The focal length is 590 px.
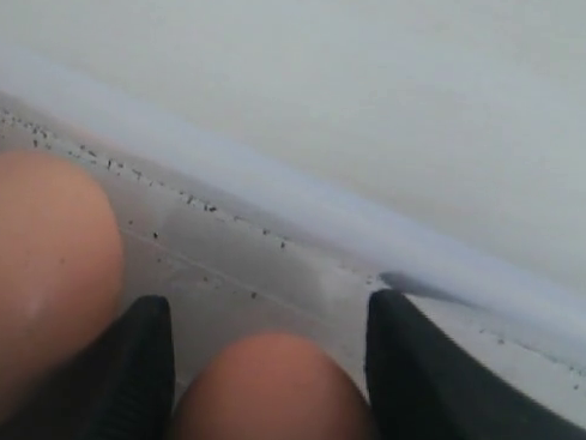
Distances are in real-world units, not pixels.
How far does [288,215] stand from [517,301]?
0.055m

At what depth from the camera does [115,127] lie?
0.131 metres

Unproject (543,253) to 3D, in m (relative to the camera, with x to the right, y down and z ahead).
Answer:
(0.056, 0.007, 0.139)

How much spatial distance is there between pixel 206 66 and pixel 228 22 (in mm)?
12

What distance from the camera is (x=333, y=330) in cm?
13.4

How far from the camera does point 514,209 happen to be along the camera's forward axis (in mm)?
139

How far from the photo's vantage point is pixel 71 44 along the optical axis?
131 mm

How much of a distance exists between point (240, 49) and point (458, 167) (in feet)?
0.188

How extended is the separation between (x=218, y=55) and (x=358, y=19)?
34mm

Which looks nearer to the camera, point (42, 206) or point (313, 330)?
point (42, 206)

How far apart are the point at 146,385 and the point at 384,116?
7.8cm

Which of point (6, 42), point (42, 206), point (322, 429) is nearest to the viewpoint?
point (322, 429)

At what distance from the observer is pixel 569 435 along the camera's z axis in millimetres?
71

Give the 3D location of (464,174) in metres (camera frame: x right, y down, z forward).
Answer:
(0.039, -0.011, 0.138)

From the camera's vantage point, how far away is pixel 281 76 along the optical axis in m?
0.135

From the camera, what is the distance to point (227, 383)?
0.087m

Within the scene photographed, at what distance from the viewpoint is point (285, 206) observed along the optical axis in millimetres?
134

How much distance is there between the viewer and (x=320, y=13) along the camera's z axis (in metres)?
0.136

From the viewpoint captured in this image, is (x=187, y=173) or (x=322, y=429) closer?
(x=322, y=429)

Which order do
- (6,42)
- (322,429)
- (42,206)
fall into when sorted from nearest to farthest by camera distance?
(322,429) → (42,206) → (6,42)

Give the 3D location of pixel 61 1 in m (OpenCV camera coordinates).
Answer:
(-0.053, -0.050, 0.131)

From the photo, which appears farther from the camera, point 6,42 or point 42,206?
point 6,42

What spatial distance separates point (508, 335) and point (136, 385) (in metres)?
0.085
